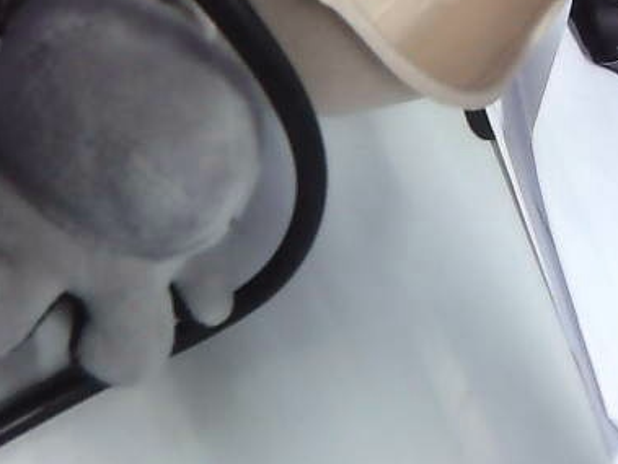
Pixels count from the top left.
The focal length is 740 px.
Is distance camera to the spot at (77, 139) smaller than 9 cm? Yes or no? No.
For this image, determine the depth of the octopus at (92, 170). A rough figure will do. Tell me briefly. Roughly 13 cm.
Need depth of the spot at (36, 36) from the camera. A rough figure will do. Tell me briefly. 13 cm.
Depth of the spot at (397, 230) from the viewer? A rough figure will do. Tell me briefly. About 28 cm from the camera.
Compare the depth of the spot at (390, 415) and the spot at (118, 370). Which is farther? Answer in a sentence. That would be the spot at (390, 415).
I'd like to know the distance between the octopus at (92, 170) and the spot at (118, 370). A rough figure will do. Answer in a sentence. I'd say 4 cm.
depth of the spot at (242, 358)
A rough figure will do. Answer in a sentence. It's roughly 21 cm from the lens.
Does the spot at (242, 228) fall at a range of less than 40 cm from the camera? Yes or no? Yes.
